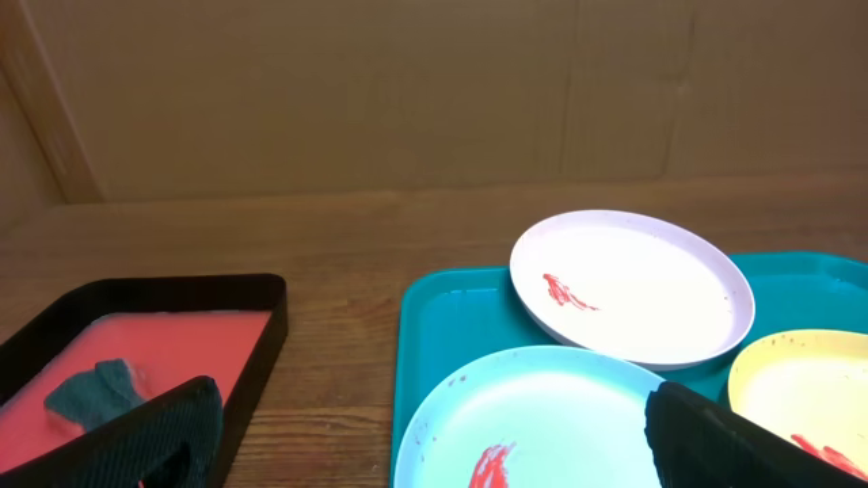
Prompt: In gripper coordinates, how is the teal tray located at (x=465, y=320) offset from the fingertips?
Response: 2.6 cm to the right; 14.5 cm down; 23.0 cm forward

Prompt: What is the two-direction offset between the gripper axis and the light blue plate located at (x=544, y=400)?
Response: 7.2 cm to the right; 14.6 cm down

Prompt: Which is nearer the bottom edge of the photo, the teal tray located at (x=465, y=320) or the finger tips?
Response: The finger tips

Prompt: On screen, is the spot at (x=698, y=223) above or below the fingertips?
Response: Above

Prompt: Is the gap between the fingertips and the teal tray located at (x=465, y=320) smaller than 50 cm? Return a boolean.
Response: True

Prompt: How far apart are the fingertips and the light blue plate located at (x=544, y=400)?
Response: 21.7 cm

